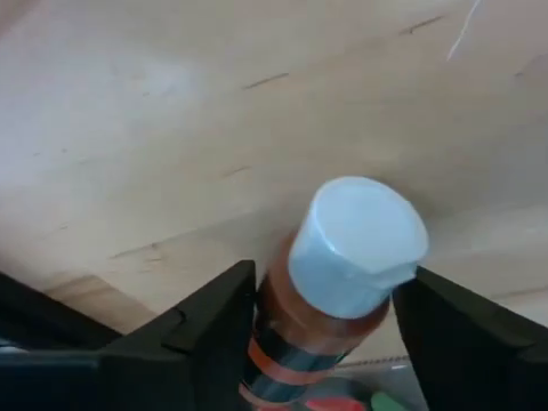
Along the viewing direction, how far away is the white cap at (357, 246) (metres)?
0.076
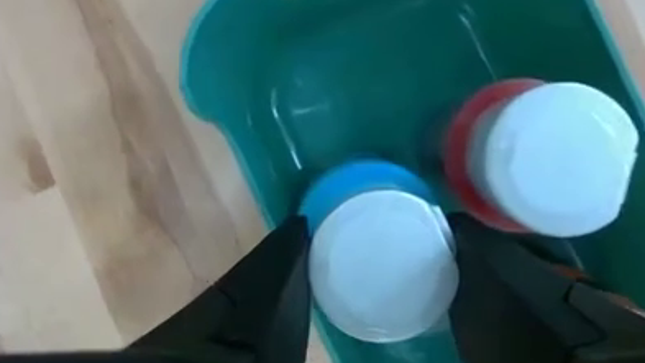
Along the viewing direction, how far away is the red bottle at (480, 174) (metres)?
0.100
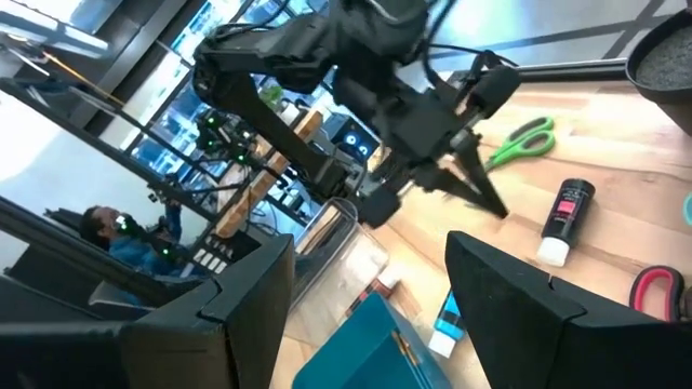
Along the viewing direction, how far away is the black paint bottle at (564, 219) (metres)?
0.378
